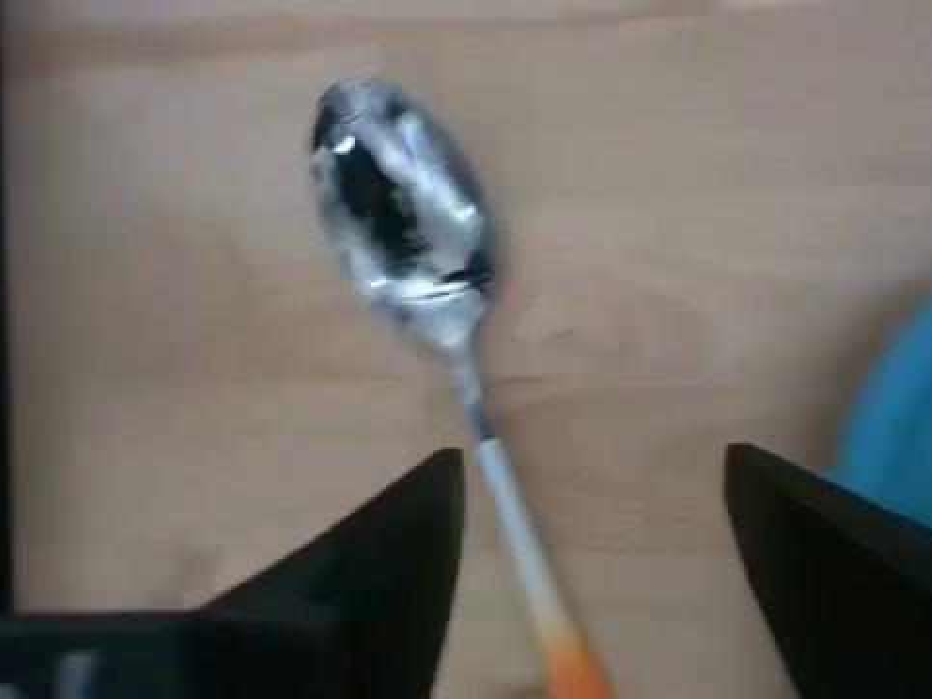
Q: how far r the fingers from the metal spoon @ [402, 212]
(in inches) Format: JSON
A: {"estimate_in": 3.5}
